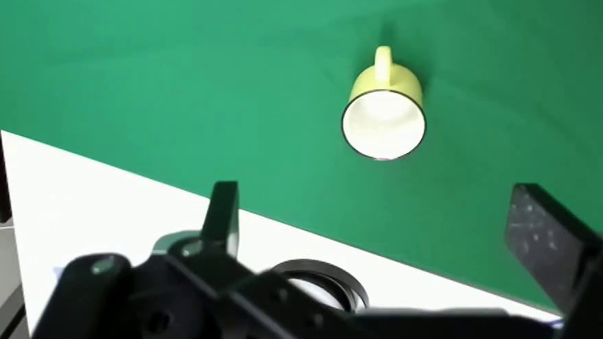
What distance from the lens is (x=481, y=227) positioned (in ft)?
2.458

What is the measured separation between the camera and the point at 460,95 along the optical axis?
623 mm

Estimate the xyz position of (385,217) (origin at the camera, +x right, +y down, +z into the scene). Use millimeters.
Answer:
(127, 72, 773)

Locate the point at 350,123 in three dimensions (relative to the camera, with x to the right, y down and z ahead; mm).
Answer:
(60, -57, 611)

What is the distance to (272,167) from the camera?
0.752 m

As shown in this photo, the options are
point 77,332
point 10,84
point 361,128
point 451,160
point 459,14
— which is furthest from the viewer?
point 10,84

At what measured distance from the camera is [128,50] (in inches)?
26.60

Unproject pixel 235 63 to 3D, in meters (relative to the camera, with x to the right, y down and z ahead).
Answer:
(-0.087, -0.141, 0.653)

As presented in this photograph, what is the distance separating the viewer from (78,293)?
9.8 cm

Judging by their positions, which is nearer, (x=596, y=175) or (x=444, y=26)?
(x=444, y=26)

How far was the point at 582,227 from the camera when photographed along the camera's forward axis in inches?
5.18

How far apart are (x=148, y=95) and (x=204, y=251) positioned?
0.646 metres

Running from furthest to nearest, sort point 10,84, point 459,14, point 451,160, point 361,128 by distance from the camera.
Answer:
1. point 10,84
2. point 451,160
3. point 361,128
4. point 459,14

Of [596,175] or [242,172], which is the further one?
[242,172]

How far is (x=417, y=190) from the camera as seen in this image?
72.9 centimetres

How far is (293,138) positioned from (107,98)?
28.7 centimetres

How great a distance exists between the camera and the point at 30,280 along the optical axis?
3.571 ft

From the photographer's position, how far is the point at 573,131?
62.6 cm

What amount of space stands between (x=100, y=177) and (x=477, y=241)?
615 millimetres

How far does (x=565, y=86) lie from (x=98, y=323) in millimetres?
620

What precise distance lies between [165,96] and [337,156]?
260 millimetres

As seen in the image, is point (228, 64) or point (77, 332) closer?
point (77, 332)

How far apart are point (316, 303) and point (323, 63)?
22.10 inches
